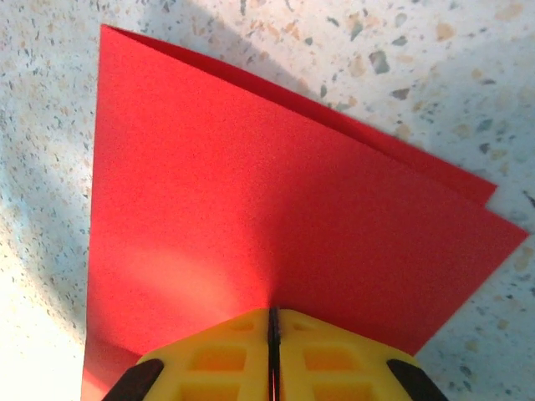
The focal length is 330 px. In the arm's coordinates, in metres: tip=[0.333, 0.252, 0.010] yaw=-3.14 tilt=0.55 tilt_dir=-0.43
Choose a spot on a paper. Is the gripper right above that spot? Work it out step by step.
Paper: pixel (252, 217)
Where the gripper would land: (277, 321)
Gap right in the image ≈ -0.004 m
Gap up in the image ≈ 0.032 m
Image right, in the arm's axes = (cos(yaw), sin(yaw)) = (cos(-3.14), sin(-3.14)) = (-1.000, -0.002)
Image up, in the arm's axes = (-sin(yaw), cos(yaw)) = (0.002, -1.000)
Move = gap right × image right + gap up × image up = -0.004 × (-1.000, -0.002) + 0.032 × (0.002, -1.000) = (0.004, -0.032) m
Goal = tip + move = (0.333, 0.252) + (0.004, -0.032) = (0.337, 0.220) m
Length of the move = √(0.004² + (-0.032)²) = 0.032 m
Lined up (within 0.02 m)? 0.032 ≥ 0.02, so no
